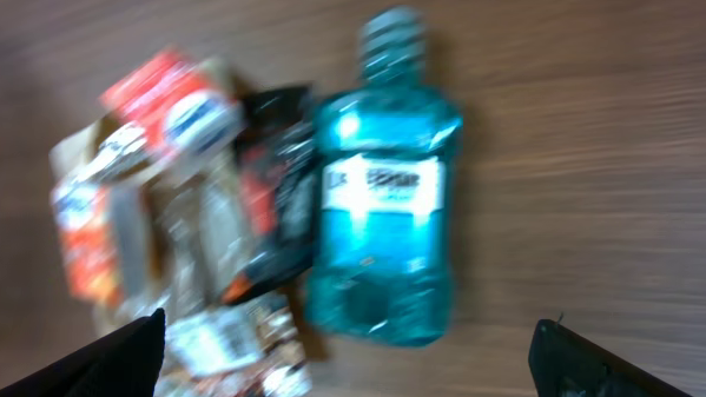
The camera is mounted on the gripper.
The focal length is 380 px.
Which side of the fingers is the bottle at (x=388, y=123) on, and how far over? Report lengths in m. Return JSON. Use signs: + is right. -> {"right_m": 0.020}
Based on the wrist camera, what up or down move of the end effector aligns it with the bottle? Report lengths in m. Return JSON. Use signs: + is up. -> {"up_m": 0.025}
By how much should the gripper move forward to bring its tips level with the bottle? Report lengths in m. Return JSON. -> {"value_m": 0.118}
